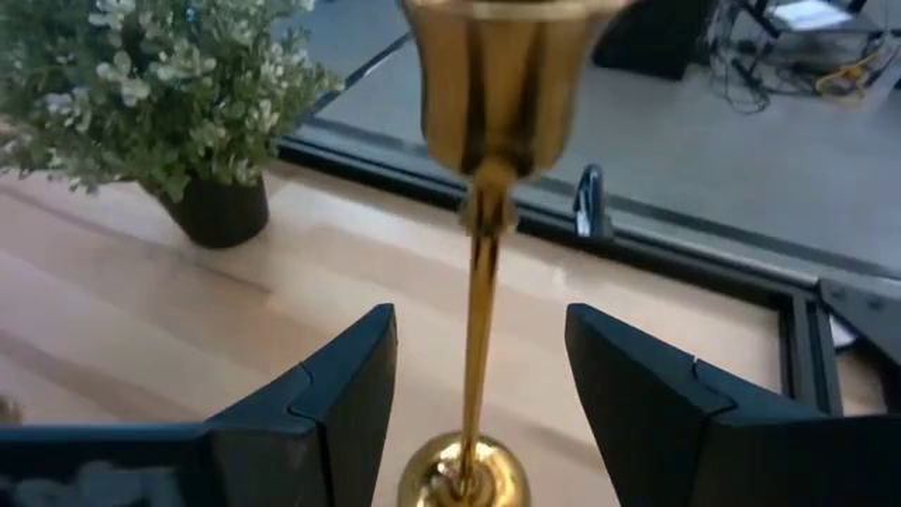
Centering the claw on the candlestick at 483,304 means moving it 2 mm to the left and 7 mm up.
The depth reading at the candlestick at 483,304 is 106 mm.
